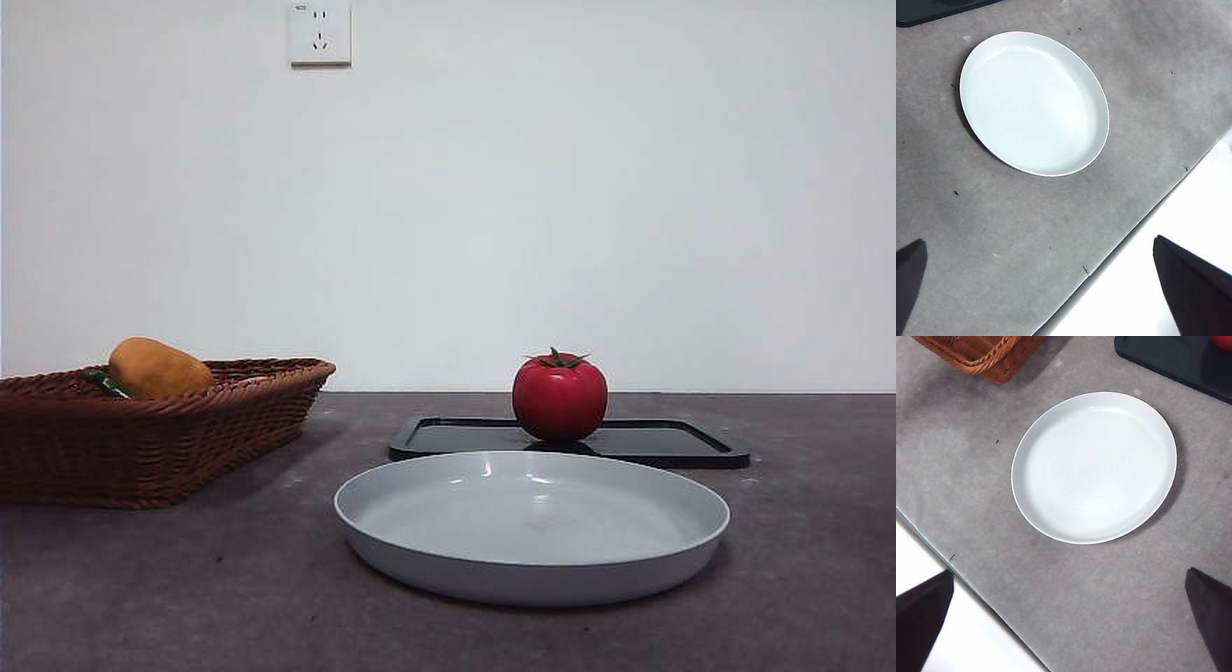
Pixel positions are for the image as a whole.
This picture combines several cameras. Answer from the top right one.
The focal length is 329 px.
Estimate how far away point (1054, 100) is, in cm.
41.2
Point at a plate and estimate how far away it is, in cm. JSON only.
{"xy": [1033, 101], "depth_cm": 40.0}
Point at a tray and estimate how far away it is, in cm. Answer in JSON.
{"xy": [912, 6], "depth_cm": 37.3}
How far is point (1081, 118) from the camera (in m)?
0.419
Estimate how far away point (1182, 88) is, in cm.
52.5
